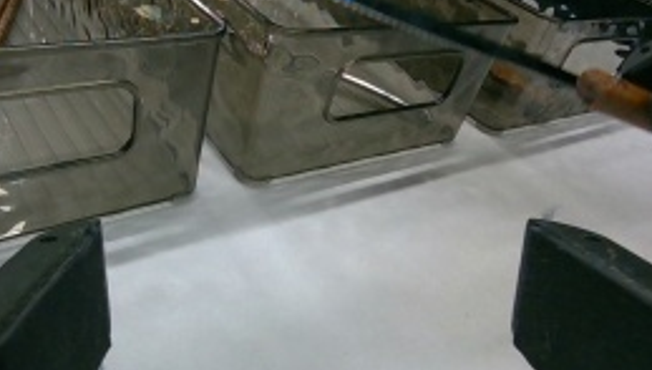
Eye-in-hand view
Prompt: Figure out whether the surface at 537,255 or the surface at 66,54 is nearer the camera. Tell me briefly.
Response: The surface at 537,255 sits closer.

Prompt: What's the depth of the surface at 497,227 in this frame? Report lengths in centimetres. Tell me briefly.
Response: Close to 28 centimetres.

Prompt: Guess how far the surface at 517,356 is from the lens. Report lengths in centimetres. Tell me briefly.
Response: Maybe 21 centimetres.

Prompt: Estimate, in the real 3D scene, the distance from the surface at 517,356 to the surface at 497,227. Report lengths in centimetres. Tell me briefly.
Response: Just about 8 centimetres.

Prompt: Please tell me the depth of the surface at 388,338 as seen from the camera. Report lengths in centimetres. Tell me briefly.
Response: Looks like 20 centimetres.

